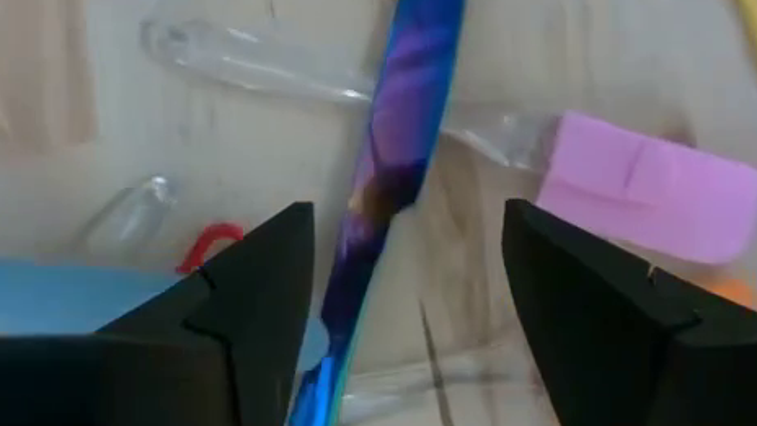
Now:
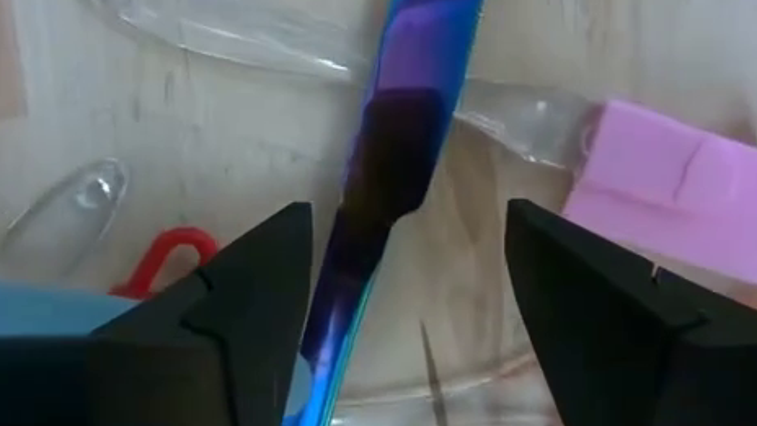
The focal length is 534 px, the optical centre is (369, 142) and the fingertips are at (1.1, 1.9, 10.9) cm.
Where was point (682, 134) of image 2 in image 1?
[627, 139]
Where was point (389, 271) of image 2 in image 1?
[390, 260]
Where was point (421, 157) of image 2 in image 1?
[414, 164]
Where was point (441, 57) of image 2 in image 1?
[428, 86]
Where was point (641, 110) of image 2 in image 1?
[592, 119]
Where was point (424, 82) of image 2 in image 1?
[415, 105]
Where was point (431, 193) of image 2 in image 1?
[423, 193]
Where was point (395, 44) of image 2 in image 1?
[391, 77]
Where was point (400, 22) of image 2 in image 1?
[394, 59]
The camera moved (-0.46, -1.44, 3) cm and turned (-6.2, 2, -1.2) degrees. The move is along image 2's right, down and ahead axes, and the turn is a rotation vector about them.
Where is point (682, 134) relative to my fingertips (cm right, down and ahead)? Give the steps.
Match in image 1: (627, 139)
Lens distortion: small
Without the rotation = (627, 139) rotated by (6.2, -2, 1.2) degrees = (606, 87)
Disparity in x = 606 - 682 = -76 px
Pixels from centre = 606 - 369 = 237 px
Depth = (focal length * move right - pixels from centre * move ahead) / disparity = (534 * (-0.46) - 237 * 3) / (-76) = (-245.64 - 711) / (-76) = -956.64 / (-76) = 12.6 cm
Right of the camera = (x - centre x) * depth / focal length = (682 - 369) * 12.6 / 534 = 7.4 cm
Down from the camera = (y - centre y) * depth / focal length = (134 - 142) * 12.6 / 534 = -0.2 cm
From the fingertips = (right, down, depth) - fingertips = (7.4, -0.2, 12.6) - (1.1, 1.9, 10.9) = (6.3, -2.1, 1.7) cm
If I closed now, would that point be between the fingertips? no
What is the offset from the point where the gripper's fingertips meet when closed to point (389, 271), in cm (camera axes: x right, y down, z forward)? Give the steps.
Match in image 1: (390, 260)
Lens distortion: small
Without the rotation = (390, 260) rotated by (6.2, -2, 1.2) degrees = (369, 201)
Disparity in y = 201 - 271 = -70 px
Pixels from centre = 201 - 142 = 59 px
Depth = (focal length * move down - pixels from centre * move ahead) / disparity = (534 * (-1.44) - 59 * 3) / (-70) = (-768.96 - 177) / (-70) = -945.96 / (-70) = 13.5 cm
Right of the camera = (x - centre x) * depth / focal length = (389 - 369) * 13.5 / 534 = 0.5 cm
Down from the camera = (y - centre y) * depth / focal length = (271 - 142) * 13.5 / 534 = 3.3 cm
From the fingertips = (right, down, depth) - fingertips = (0.5, 3.3, 13.5) - (1.1, 1.9, 10.9) = (-0.6, 1.4, 2.6) cm
If I closed now, would that point be between the fingertips? no
